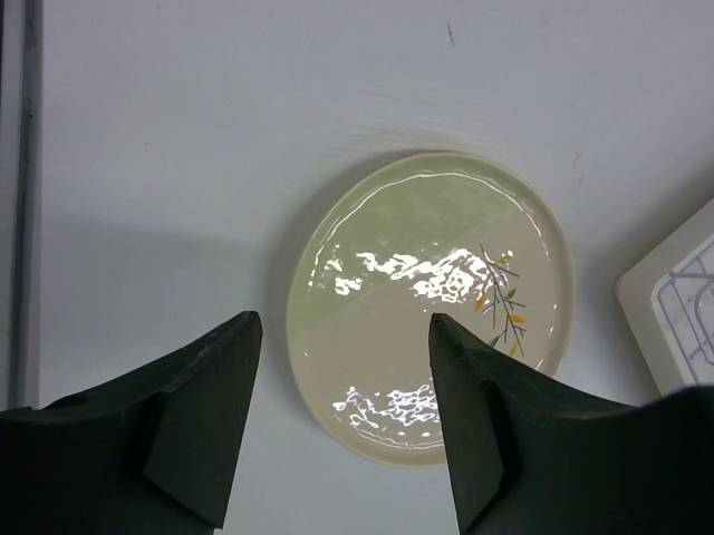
- depth from camera for the pale plate at column 442, row 231
1: 28.1 cm
2: 13.4 cm
- 1
- Left or right: which way must the jaws travel to line up with the pale plate at column 442, row 231?
1: right
2: left
- 1
